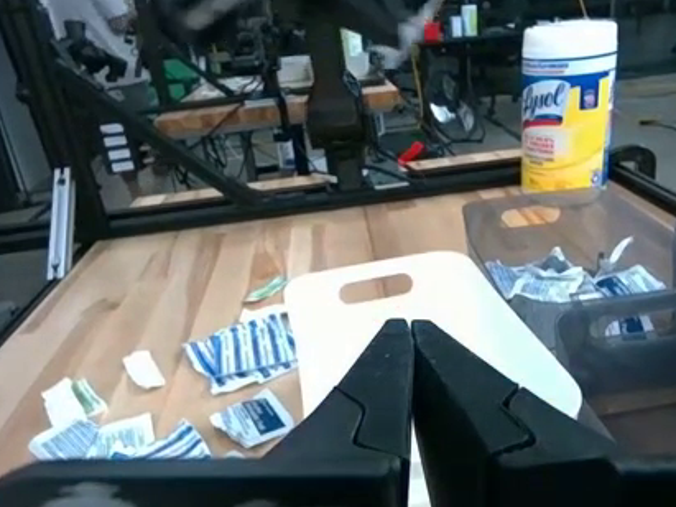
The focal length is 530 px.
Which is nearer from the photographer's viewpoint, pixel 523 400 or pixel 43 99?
pixel 523 400

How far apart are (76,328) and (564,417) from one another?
1.825 feet

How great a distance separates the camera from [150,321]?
0.535 m

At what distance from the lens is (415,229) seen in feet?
2.162

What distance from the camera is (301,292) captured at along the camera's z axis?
39.1cm

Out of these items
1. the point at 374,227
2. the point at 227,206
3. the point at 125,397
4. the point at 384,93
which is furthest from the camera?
the point at 384,93

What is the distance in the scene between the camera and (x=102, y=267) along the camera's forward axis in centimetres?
67.5

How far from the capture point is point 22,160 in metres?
3.648

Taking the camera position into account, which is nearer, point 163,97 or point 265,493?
point 265,493

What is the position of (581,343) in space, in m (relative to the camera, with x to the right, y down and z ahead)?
(0.150, 0.055, 0.320)

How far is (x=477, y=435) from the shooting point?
65 millimetres

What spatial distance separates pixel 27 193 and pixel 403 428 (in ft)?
13.895

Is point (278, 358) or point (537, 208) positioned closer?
point (278, 358)

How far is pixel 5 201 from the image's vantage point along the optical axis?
3686 mm

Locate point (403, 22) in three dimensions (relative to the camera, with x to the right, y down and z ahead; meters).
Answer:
(0.035, -0.123, 0.284)

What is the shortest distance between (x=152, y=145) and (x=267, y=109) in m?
1.054

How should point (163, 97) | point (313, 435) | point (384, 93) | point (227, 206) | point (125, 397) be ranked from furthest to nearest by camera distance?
point (163, 97), point (384, 93), point (227, 206), point (125, 397), point (313, 435)

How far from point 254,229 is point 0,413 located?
370 millimetres

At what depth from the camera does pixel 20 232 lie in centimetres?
78.1

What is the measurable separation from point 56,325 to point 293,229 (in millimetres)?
293

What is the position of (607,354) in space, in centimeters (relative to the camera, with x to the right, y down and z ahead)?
(17.0, 6.4, 32.5)

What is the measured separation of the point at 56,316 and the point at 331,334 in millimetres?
325

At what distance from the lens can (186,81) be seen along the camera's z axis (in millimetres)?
2208
